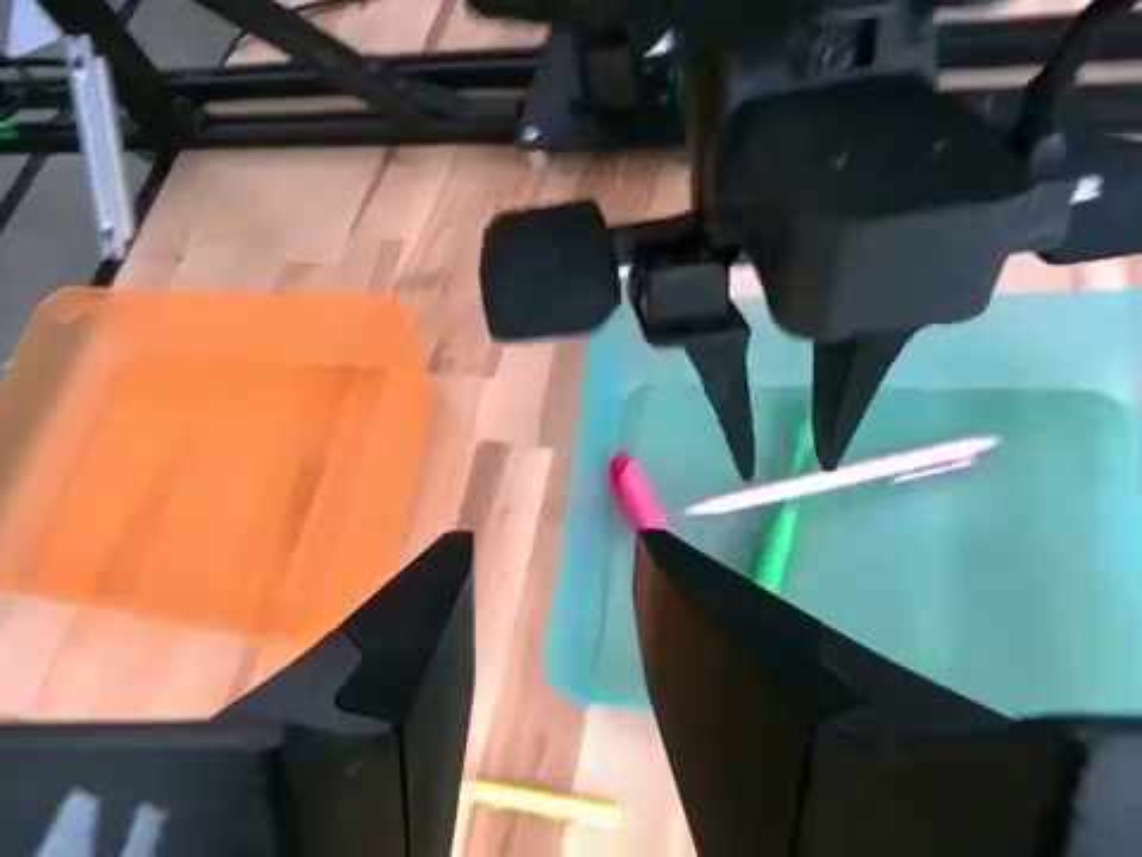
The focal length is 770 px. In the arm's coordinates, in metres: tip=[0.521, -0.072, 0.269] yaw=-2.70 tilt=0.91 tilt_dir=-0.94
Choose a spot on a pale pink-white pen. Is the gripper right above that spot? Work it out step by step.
Pale pink-white pen: pixel (948, 455)
Where the gripper would land: (665, 776)
Error right in the picture ≈ 0.147 m
Error up in the picture ≈ 0.133 m
Picture right, in the arm's axes = (cos(yaw), sin(yaw)) = (cos(-2.70), sin(-2.70)) = (-0.904, -0.427)
Picture up, in the arm's axes = (-sin(yaw), cos(yaw)) = (0.427, -0.904)
Move = error right × picture right + error up × picture up = 0.147 × (-0.904, -0.427) + 0.133 × (0.427, -0.904) = (-0.076, -0.183) m
Target = tip + move = (0.521, -0.072) + (-0.076, -0.183) = (0.445, -0.255) m
Length of the move = √((-0.076)² + (-0.183)²) = 0.198 m
Lined up (within 0.02 m)? 0.198 ≥ 0.02, so no
